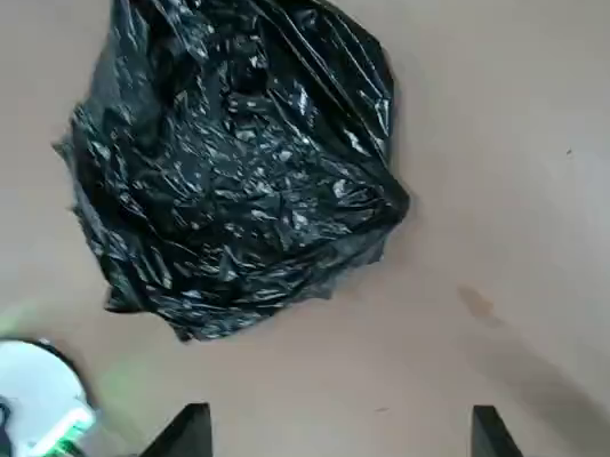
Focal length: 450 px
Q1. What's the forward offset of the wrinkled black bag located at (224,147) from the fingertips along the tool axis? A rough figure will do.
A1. 32 cm

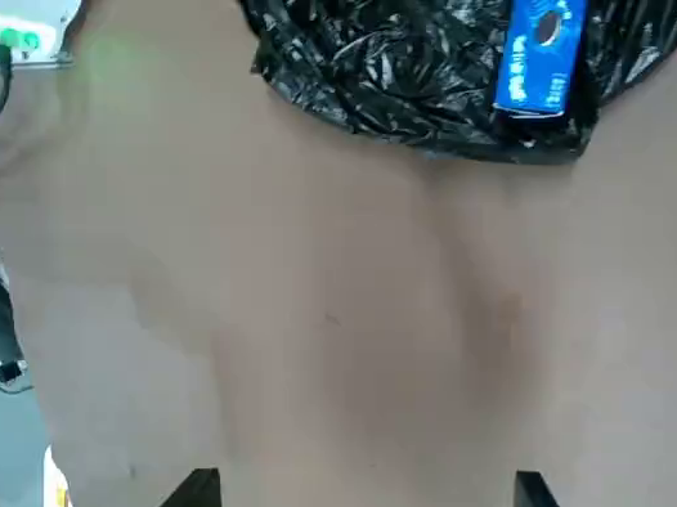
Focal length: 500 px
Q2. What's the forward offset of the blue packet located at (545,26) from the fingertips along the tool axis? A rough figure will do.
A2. 26 cm

